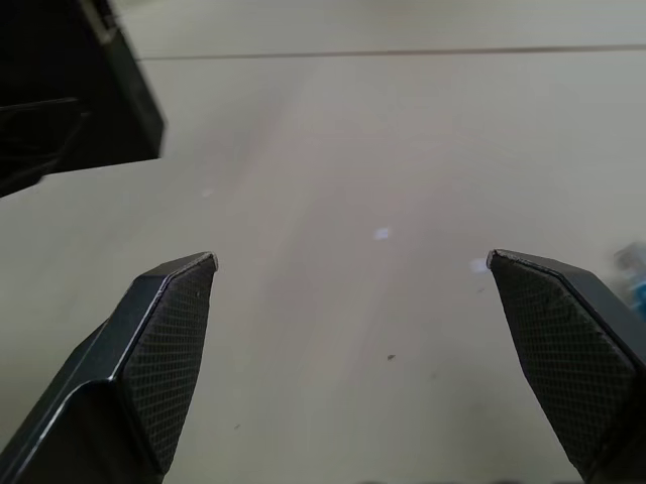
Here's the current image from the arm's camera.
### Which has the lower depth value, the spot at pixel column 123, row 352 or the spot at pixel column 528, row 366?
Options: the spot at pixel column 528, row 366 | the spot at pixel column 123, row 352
the spot at pixel column 123, row 352

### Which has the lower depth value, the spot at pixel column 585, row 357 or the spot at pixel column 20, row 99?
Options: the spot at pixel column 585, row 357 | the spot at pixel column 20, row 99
the spot at pixel column 585, row 357

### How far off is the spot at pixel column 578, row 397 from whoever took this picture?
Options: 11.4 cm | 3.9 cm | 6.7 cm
6.7 cm

